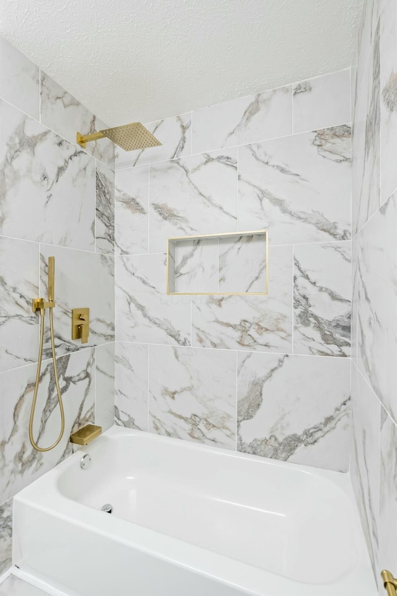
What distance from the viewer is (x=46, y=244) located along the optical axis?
1.53m

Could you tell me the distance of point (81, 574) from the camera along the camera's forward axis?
1168mm

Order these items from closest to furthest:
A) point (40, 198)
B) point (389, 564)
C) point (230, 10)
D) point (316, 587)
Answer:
point (389, 564) < point (316, 587) < point (230, 10) < point (40, 198)

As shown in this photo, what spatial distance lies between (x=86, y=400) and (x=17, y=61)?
168 centimetres

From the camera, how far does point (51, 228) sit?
5.11 ft

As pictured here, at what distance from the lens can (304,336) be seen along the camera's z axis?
5.21 ft

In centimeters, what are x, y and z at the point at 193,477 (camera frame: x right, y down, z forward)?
(-3, 101, 177)

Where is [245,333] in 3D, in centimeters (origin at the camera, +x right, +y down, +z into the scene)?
(26, 19, 170)

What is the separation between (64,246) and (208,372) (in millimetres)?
1035

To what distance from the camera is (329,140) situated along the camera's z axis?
60.9 inches

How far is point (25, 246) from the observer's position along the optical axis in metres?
1.41

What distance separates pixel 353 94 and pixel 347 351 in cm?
120

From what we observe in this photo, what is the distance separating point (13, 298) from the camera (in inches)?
53.3

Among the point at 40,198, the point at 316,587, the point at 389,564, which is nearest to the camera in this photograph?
the point at 389,564

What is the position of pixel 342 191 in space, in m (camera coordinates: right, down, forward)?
(0.70, -0.52, 1.52)

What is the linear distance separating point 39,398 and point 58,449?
32 cm

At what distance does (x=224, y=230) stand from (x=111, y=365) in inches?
43.1

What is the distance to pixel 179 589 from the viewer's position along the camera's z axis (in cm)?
101

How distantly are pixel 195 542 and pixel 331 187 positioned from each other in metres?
1.81

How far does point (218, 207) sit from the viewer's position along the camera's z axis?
176 cm

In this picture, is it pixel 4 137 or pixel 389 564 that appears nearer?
pixel 389 564

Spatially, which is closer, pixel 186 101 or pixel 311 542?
pixel 311 542

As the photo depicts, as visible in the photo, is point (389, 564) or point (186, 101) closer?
point (389, 564)
